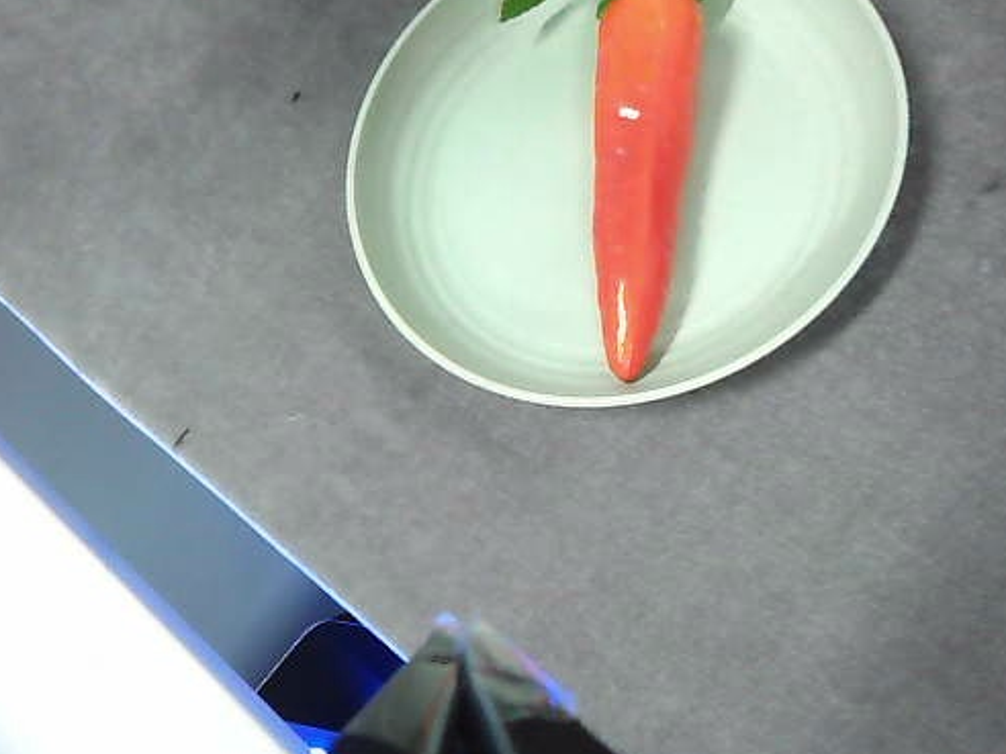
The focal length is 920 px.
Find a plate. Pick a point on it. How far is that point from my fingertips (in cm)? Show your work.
Where the fingertips would meet: at (463, 649), depth ~ 13.4 cm
Plate: at (469, 189), depth ~ 37.1 cm
Ahead = object depth - fingertip depth = 37.1 - 13.4 = 23.7 cm
Right of the fingertips ~ 0.2 cm
Down from the fingertips ~ -14.0 cm
Total distance = sqrt(ahead**2 + right**2 + down**2) = sqrt(23.7**2 + 0.2**2 + (-14.0)**2) = 27.5 cm
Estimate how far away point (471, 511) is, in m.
0.339
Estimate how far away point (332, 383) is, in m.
0.367
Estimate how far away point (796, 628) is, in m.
0.299
